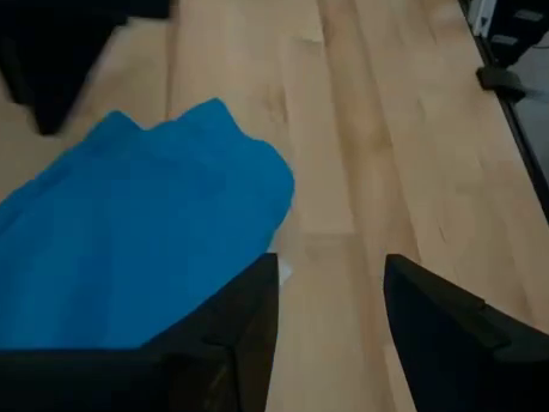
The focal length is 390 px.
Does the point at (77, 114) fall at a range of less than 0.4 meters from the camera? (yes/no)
yes
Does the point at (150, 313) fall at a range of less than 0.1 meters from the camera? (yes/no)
no
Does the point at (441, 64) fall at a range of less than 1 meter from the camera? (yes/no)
yes
